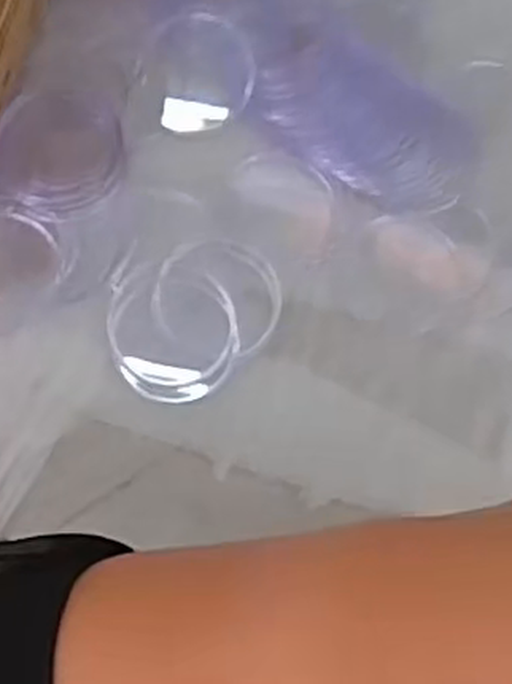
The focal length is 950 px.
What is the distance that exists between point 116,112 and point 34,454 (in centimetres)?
12.6

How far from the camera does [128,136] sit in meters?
0.34

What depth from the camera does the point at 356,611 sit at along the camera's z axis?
0.17 meters

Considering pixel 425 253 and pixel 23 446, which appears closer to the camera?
pixel 23 446

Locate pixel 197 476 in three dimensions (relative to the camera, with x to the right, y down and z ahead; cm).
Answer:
(-2.0, 4.6, 32.5)

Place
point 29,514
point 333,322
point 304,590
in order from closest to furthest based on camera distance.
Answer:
point 304,590, point 29,514, point 333,322

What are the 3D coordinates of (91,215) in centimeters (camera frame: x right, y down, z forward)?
(-5.9, -4.5, 33.4)

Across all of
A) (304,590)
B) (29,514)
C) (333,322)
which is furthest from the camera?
(333,322)

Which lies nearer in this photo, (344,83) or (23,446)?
(23,446)

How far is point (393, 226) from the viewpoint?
13.90 inches

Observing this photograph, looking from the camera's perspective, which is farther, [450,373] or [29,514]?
[450,373]

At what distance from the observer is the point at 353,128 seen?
13.90 inches

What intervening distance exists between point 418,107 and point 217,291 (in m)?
0.10

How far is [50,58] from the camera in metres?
0.34

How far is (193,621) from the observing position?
0.568 feet

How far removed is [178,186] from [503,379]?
0.13 metres

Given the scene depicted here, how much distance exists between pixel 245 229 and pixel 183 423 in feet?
0.24

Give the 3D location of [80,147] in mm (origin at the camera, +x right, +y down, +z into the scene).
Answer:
(-63, -70, 336)

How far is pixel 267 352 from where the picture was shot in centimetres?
33.6

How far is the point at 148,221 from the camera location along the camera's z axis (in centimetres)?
33.7

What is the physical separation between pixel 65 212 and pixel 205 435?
0.09 m

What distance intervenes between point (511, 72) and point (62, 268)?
18.4 cm

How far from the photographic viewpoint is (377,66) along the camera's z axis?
35.8 centimetres
